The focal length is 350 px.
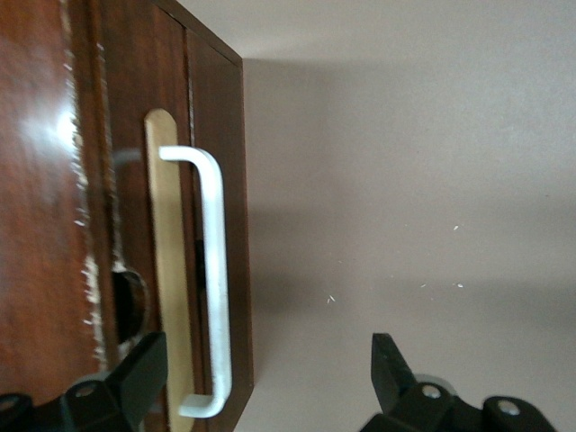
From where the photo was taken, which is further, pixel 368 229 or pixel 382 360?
pixel 368 229

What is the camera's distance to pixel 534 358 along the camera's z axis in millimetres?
311

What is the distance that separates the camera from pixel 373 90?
0.307 m

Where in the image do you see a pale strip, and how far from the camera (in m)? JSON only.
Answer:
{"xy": [167, 271], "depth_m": 0.202}

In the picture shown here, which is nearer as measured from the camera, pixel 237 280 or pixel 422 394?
pixel 422 394

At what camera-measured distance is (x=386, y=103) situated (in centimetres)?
30.7

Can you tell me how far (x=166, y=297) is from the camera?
201 mm

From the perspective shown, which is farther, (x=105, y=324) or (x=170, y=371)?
(x=170, y=371)

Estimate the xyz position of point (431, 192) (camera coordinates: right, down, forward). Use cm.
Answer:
(12.5, -2.5, 31.0)

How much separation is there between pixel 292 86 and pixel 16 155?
0.232m

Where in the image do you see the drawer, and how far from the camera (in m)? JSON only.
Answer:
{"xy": [216, 136], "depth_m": 0.270}

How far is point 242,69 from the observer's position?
12.91 inches

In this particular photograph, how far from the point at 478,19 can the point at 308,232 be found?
0.754 feet

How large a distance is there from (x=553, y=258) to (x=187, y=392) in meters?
0.310

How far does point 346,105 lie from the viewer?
1.031 ft

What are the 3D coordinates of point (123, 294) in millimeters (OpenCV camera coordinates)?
(-82, 37, 171)

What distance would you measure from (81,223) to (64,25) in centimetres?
7.8

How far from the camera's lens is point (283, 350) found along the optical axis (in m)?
0.365

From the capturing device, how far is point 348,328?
346 mm
